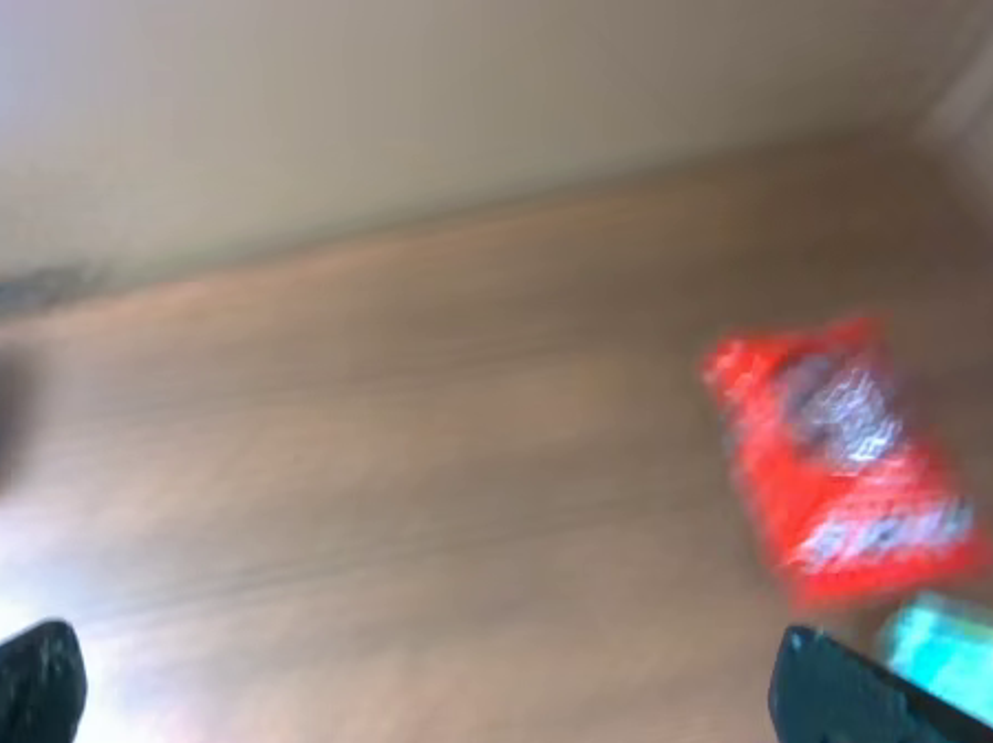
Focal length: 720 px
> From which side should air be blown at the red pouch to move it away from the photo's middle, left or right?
left
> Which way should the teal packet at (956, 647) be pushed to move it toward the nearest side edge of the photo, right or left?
right
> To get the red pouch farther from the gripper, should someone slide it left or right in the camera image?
right
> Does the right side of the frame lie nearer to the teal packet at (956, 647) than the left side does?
yes
